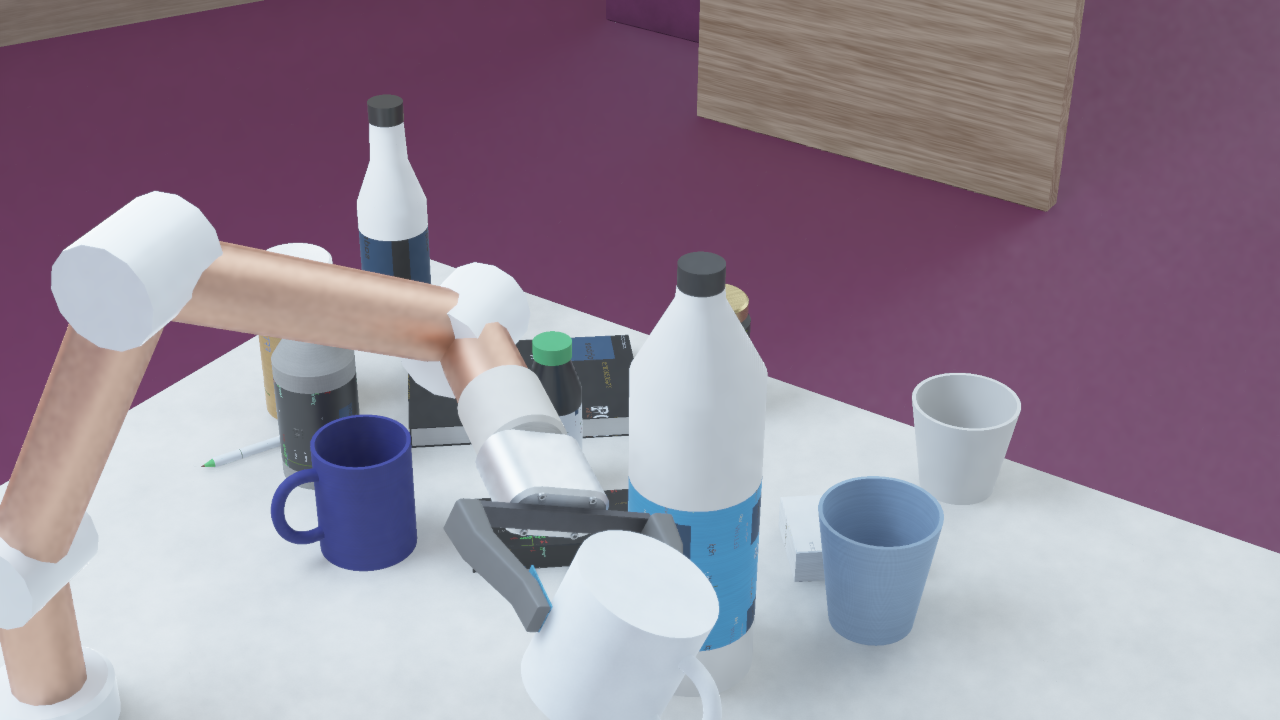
Input: Depth ordering question: the bottle at (704, 451) in front of the mug at (357, 497) relative to the camera? (Y/N)
Output: Y.
Input: What's the camera depth reading for the cup at (876, 575) in m?
Output: About 1.25 metres.
Input: Tell me whether the surface at (733, 396) is closer to the camera than the surface at (1044, 137). (Y/N)
Output: Y.
Input: Say whether the surface at (858, 112) is located less than 5 metres from the camera that shot this. (Y/N)
Output: Y.
Input: What's the z-distance of the surface at (1227, 670) from the camera in m?
Output: About 1.28 metres.
